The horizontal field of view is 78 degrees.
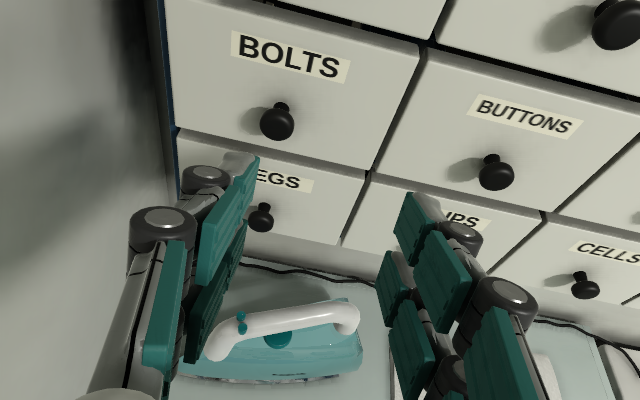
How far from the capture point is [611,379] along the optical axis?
2.522ft

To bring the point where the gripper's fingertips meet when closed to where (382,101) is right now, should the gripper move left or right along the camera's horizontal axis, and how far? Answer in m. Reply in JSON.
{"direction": "right", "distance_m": 0.039}

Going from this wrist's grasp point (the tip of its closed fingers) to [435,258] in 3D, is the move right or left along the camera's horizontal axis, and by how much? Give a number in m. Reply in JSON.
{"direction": "right", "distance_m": 0.034}

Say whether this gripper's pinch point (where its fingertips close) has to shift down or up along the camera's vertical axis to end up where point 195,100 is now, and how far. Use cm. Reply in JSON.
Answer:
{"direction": "up", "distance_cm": 8.4}

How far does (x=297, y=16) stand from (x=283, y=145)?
90 mm

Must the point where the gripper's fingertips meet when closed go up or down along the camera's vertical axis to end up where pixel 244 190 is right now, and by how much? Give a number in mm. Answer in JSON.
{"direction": "up", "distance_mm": 21}

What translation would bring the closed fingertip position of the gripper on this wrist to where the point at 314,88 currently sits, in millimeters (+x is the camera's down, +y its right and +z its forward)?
(-88, -4, 99)

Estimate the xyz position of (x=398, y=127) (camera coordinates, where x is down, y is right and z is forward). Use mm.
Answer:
(-48, 52, 263)

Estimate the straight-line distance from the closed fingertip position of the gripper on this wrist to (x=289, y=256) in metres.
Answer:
0.594

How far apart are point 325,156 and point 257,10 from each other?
109 millimetres

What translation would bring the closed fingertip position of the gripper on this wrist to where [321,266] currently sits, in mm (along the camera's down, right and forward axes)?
(108, 3, 600)

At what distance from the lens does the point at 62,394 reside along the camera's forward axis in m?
0.409

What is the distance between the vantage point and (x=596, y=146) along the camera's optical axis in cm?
25.8

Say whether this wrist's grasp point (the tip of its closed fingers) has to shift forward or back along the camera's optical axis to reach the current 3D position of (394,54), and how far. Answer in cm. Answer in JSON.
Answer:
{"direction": "forward", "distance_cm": 7.6}

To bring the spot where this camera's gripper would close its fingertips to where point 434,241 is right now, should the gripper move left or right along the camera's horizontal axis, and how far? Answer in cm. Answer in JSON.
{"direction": "right", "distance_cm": 3.6}

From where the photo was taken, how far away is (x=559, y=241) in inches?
13.24

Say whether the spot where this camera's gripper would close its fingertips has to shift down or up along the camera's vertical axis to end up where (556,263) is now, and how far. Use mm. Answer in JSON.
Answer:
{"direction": "down", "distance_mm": 40}

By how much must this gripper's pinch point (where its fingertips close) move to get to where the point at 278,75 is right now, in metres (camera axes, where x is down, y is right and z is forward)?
(-0.095, -0.026, 0.094)

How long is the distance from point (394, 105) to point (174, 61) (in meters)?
0.139

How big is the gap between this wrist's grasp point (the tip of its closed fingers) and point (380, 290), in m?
0.036
